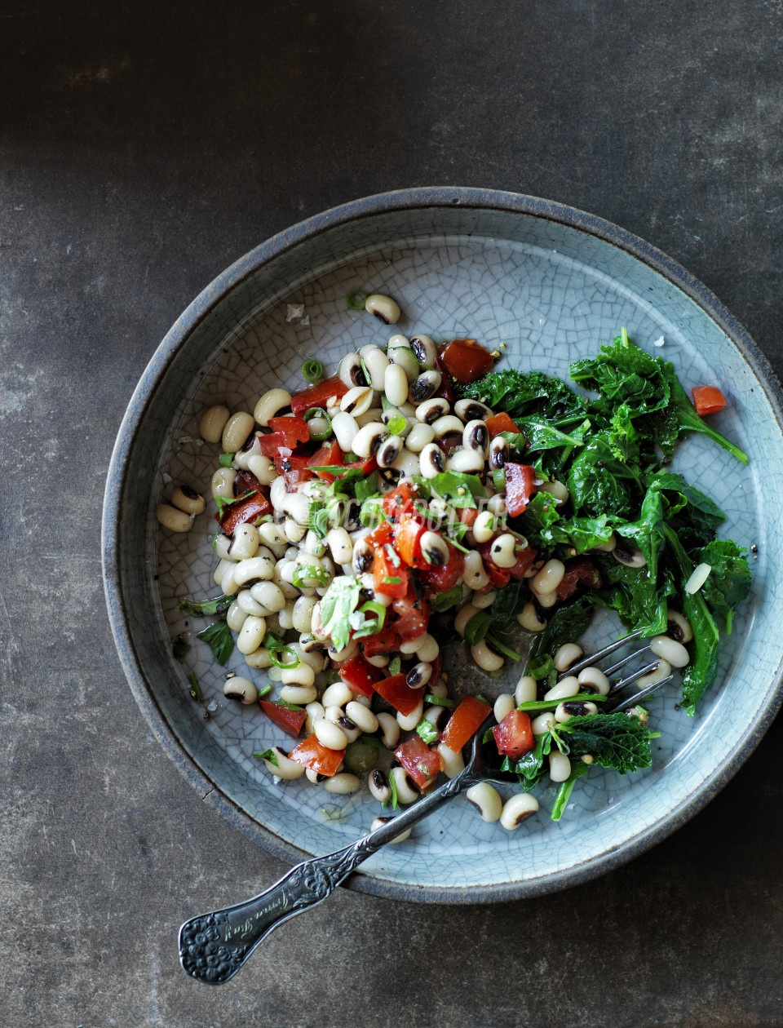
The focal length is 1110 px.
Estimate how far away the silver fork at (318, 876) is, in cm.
36.7
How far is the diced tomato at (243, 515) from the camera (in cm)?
39.6
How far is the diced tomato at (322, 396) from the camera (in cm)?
39.7
